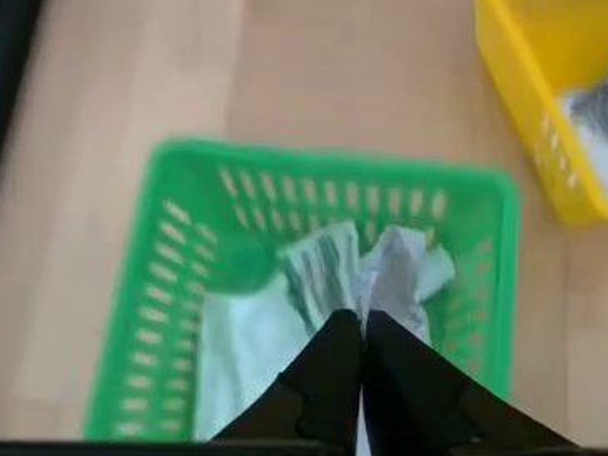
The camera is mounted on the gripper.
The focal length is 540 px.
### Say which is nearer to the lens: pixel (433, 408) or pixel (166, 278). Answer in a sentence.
In this photo, of pixel (433, 408) and pixel (166, 278), the one closer to the camera is pixel (433, 408).

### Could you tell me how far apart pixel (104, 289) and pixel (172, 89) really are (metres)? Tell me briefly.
distance from pixel (104, 289) to pixel (172, 89) is roughly 0.094 m

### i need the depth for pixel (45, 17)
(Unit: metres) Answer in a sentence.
In this image, the depth of pixel (45, 17) is roughly 0.266 m.

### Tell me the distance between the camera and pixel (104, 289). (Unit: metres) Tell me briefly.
The depth of pixel (104, 289) is 0.222 m.

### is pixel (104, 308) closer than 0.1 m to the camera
No

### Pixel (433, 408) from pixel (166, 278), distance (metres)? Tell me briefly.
Pixel (433, 408) and pixel (166, 278) sit about 0.131 m from each other.

